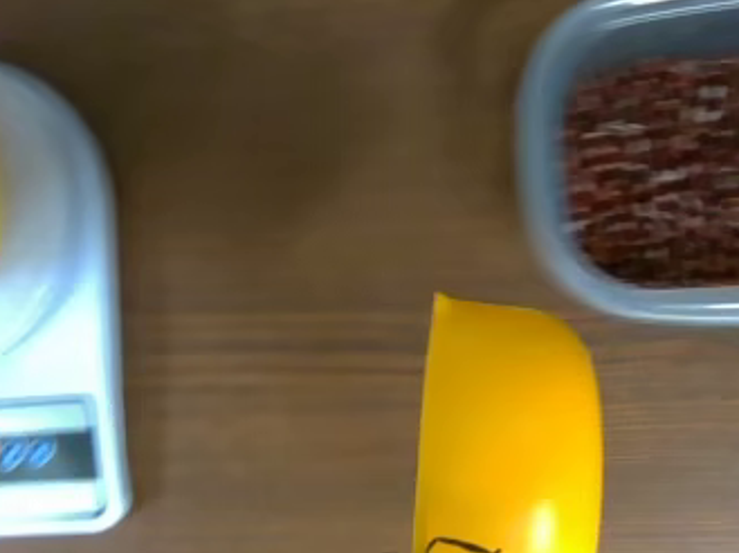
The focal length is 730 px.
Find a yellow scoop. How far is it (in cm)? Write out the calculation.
Pixel: (511, 439)
Edge pixels: (418, 465), (600, 478)
Span in pixels = √((600 - 418)² + (478 - 465)²) = 182 px
True span ≈ 2.9 cm
Distance from the camera = focal length · true span / span in pixels = 730 · 2.9 / 182 = 11.6 cm
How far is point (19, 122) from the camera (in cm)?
32.3
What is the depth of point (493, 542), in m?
0.108
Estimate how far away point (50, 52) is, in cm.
36.7
